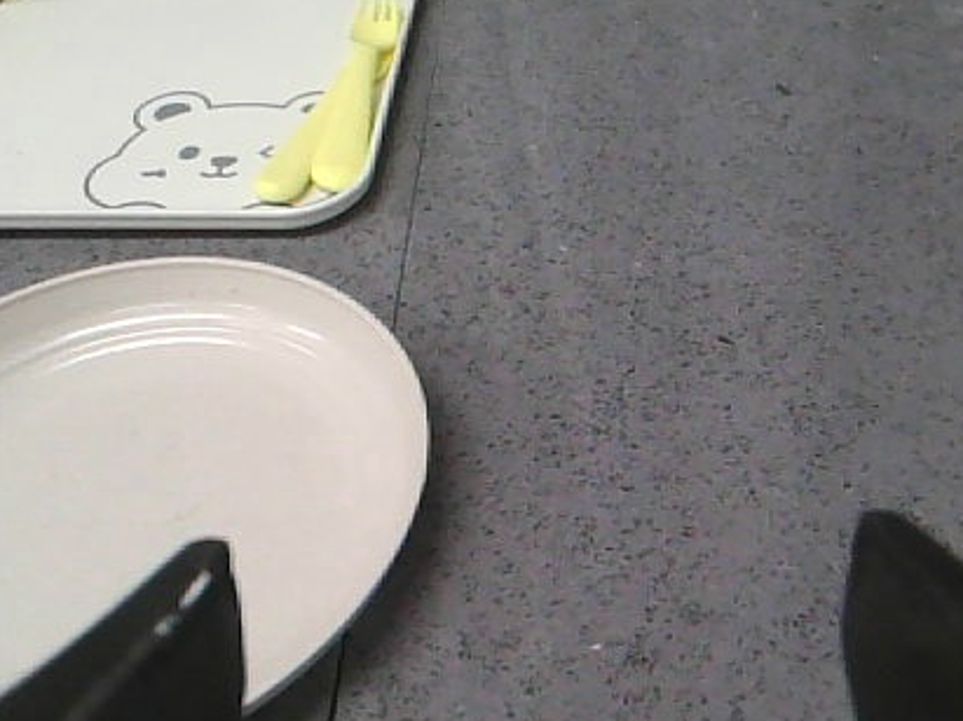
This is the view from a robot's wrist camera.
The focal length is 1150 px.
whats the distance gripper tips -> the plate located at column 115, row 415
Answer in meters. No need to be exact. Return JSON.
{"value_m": 0.32}

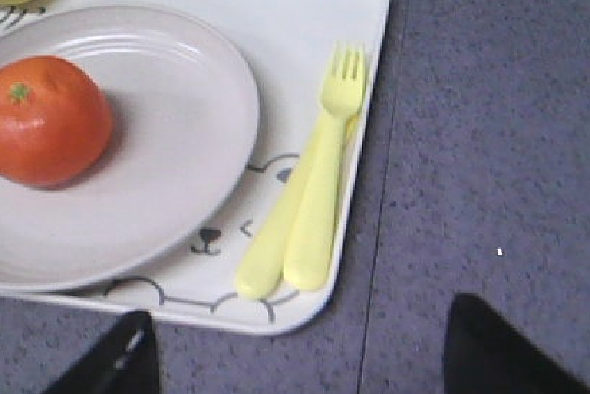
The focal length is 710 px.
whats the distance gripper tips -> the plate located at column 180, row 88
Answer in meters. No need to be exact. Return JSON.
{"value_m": 0.33}

